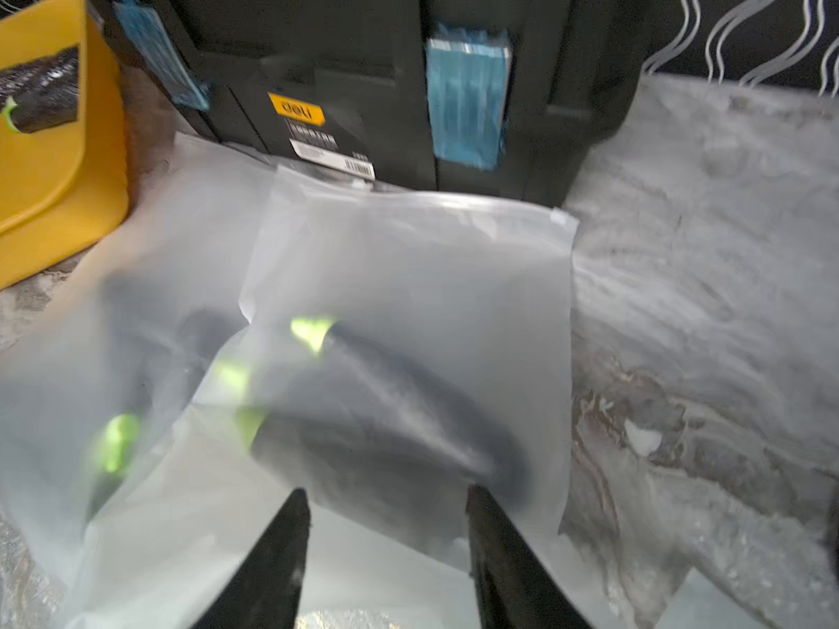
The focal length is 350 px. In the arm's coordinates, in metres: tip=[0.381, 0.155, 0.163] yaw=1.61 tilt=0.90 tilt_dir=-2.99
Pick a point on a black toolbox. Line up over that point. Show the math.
Black toolbox: pixel (290, 60)
Going straight down, the gripper lands at: (428, 493)
Error right in the image ≈ -0.079 m
Error up in the image ≈ 0.254 m
Image right, in the arm's axes = (cos(yaw), sin(yaw)) = (cos(1.61), sin(1.61)) = (-0.039, 0.999)
Image up, in the arm's axes = (-sin(yaw), cos(yaw)) = (-0.999, -0.039)
Move = error right × image right + error up × image up = -0.079 × (-0.039, 0.999) + 0.254 × (-0.999, -0.039) = (-0.251, -0.089) m
New position = tip + move = (0.381, 0.155) + (-0.251, -0.089) = (0.130, 0.066) m
Distance to move = √((-0.251)² + (-0.089)²) = 0.266 m
Lined up to begin with (within 0.02 m)? 0.266 ≥ 0.02, so no
